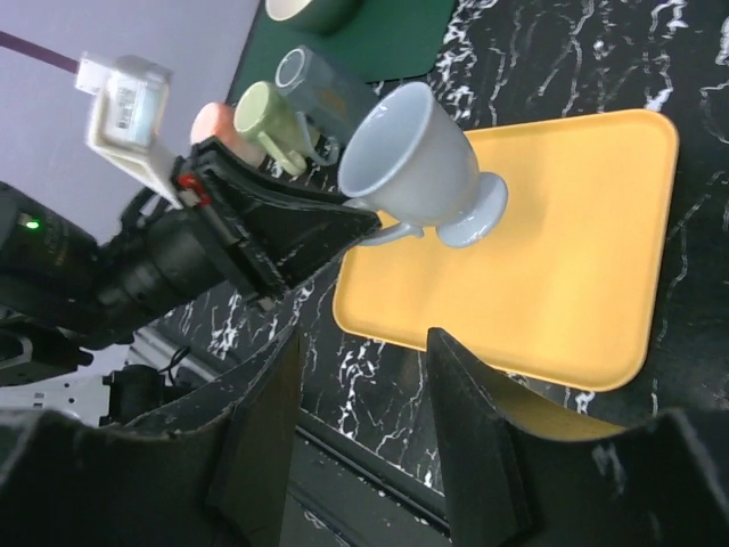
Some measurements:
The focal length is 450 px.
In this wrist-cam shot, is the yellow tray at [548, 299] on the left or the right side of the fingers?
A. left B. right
B.
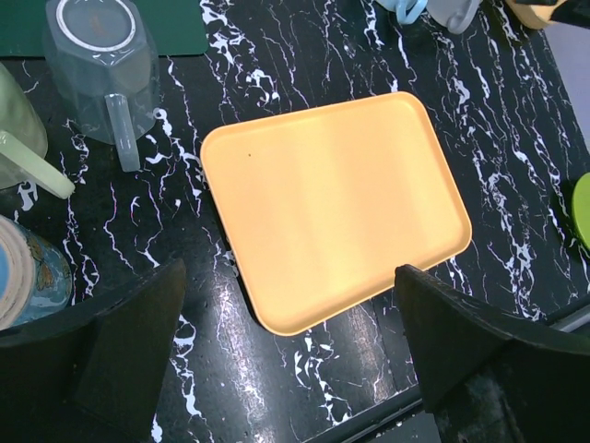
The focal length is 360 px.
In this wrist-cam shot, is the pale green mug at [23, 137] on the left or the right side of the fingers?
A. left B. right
A.
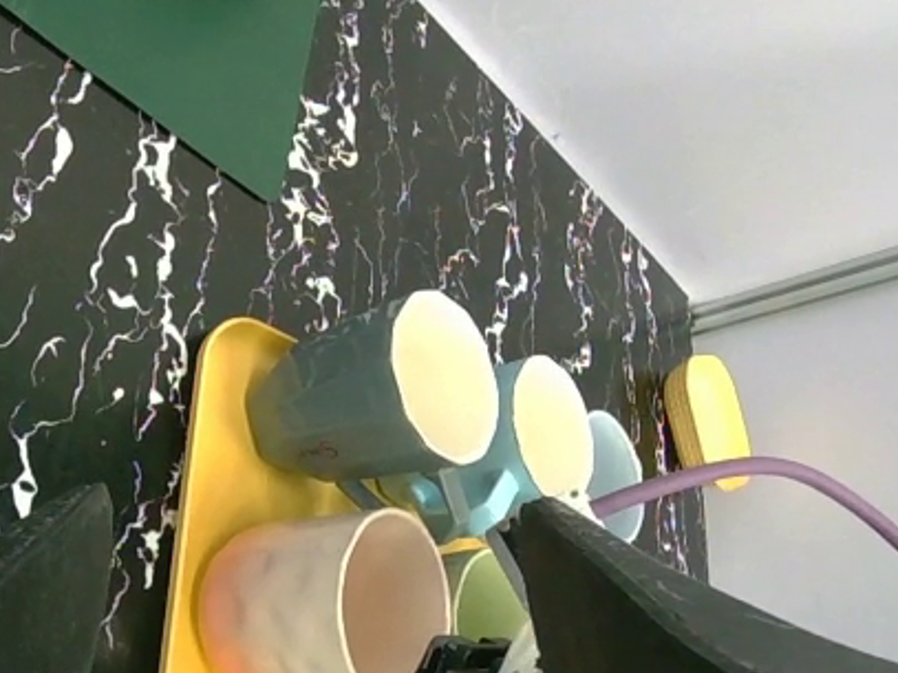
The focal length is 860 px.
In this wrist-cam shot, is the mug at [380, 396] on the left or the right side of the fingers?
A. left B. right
B.
